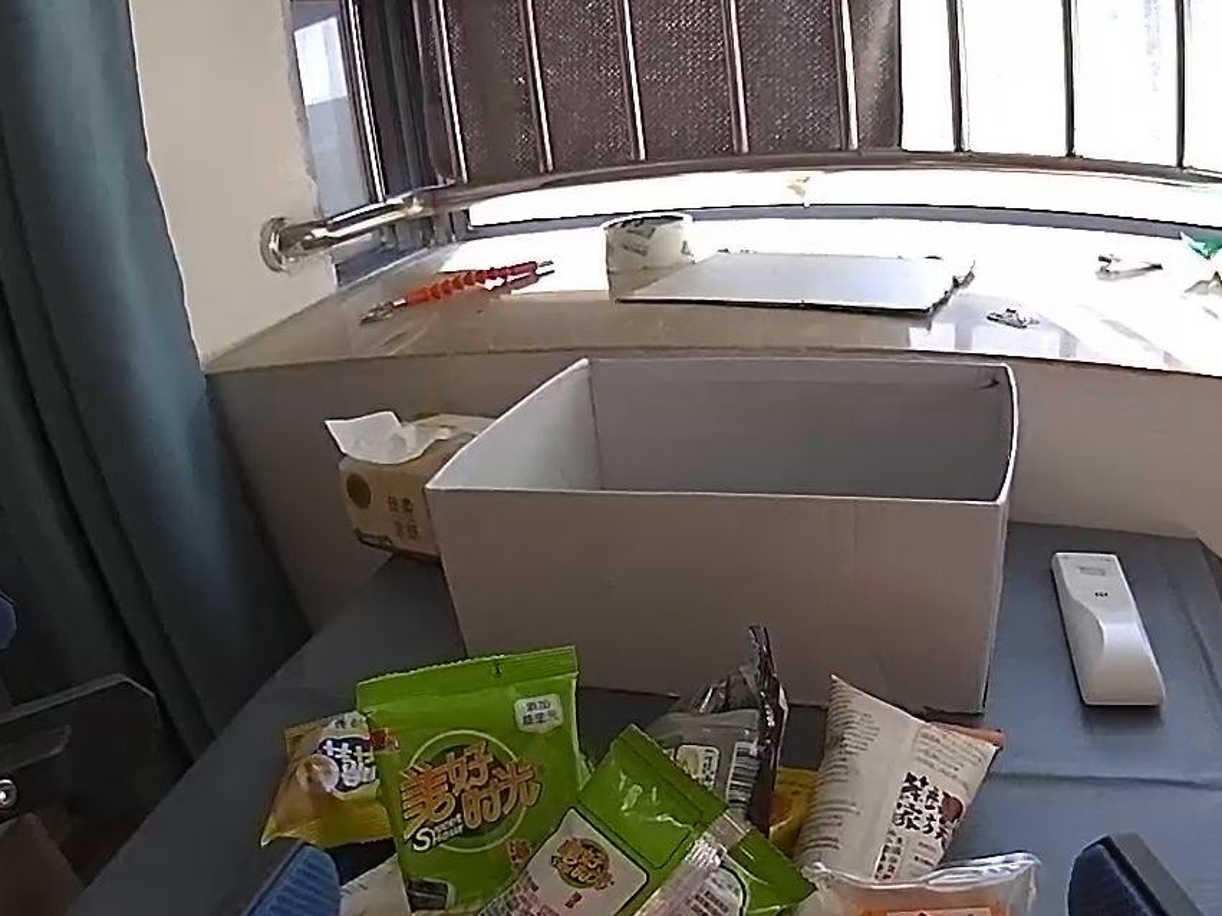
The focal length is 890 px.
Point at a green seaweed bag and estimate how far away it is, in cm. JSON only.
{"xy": [477, 742], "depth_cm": 29.1}
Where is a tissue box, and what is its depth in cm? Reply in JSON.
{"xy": [389, 458], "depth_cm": 58.4}
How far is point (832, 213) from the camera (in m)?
1.00
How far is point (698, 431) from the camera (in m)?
0.60
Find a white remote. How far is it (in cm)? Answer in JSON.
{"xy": [1115, 665], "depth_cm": 41.6}
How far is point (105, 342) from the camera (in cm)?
60.1
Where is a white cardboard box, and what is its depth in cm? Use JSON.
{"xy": [644, 510], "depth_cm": 40.7}
